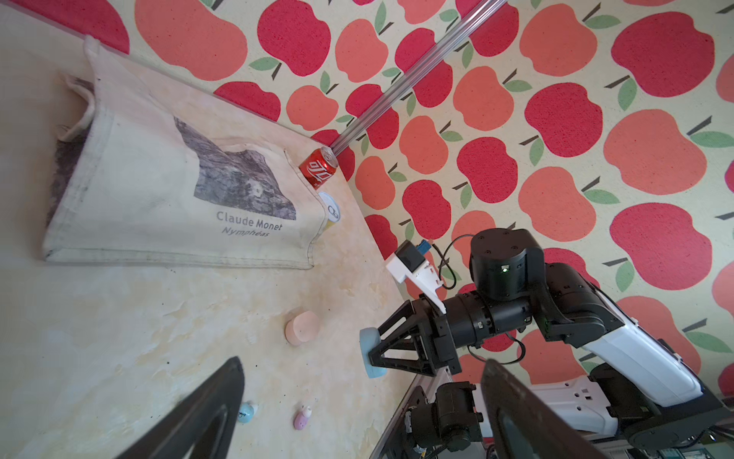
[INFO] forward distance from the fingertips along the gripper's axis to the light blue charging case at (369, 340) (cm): 16.3
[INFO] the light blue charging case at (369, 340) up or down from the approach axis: down
